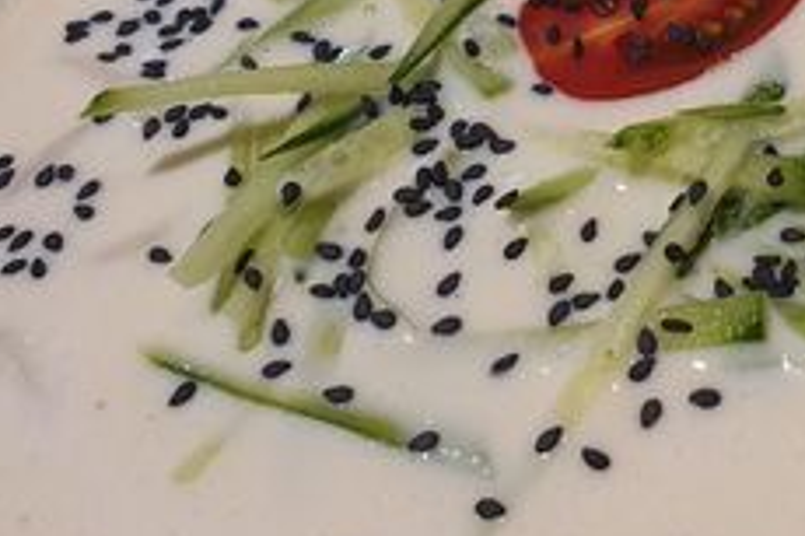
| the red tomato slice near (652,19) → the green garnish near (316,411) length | 2.5 inches |
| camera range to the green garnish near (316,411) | 10.9 inches |
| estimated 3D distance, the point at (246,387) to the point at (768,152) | 2.5 inches |
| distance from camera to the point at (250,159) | 12.0 inches |
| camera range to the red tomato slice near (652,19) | 12.2 inches |
